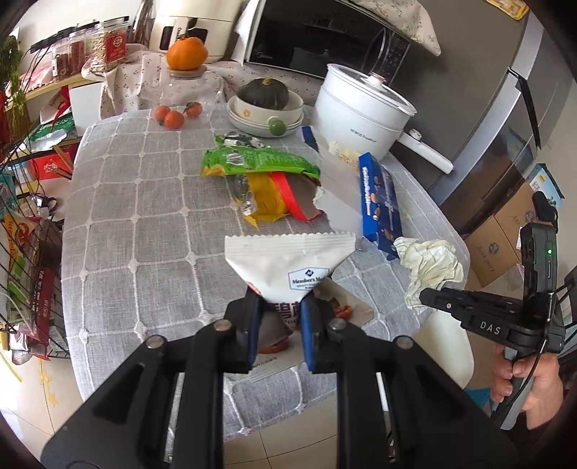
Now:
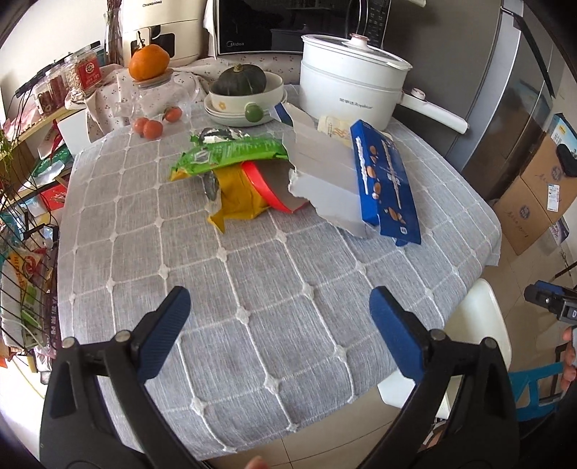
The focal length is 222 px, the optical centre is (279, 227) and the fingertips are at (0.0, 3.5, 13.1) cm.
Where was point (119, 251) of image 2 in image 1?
[142, 234]
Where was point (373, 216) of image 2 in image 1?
[372, 233]
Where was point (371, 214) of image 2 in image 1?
[371, 232]
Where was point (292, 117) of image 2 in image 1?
[317, 140]
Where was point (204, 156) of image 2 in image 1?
[237, 158]
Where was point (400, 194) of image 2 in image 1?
[393, 219]
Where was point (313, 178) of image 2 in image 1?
[332, 196]
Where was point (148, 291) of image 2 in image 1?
[176, 275]
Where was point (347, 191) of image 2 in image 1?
[354, 210]
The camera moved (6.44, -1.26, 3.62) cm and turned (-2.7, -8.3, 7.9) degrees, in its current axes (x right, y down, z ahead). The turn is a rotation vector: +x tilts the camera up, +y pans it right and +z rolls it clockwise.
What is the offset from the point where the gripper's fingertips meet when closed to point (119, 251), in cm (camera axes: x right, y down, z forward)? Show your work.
Match in image 1: (142, 234)
Lens distortion: too large to triangulate
Depth by eye ≈ 21.4 cm
Right of the camera ≈ -19.2 cm
Down from the camera ≈ 2.9 cm
From the fingertips = (right, down, depth) - fingertips = (-19.2, 2.9, 21.4) - (0.0, 3.5, 13.1) = (-19.2, -0.6, 8.3) cm
Would closing now pinch that exact spot? no
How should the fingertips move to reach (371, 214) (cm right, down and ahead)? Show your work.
Match in image 1: (371, 232)
Lens distortion: small
Without the rotation = (371, 232) rotated by (2.7, 8.3, -7.9) degrees = (411, 206)
Shift in x = 411 - 371 = 40 px
Pixels from centre = 411 - 279 = 132 px
Depth = (focal length * move right - pixels from centre * move ahead) / shift = (222 * 6.44 - 132 * 3.62) / 40 = (1429.68 - 477.84) / 40 = 951.84 / 40 = 23.8 cm
Right of the camera ≈ 10.6 cm
Down from the camera ≈ -1.5 cm
From the fingertips = (right, down, depth) - fingertips = (10.6, -1.5, 23.8) - (0.0, 3.5, 13.1) = (10.6, -5.0, 10.7) cm
Would closing now pinch that exact spot? no
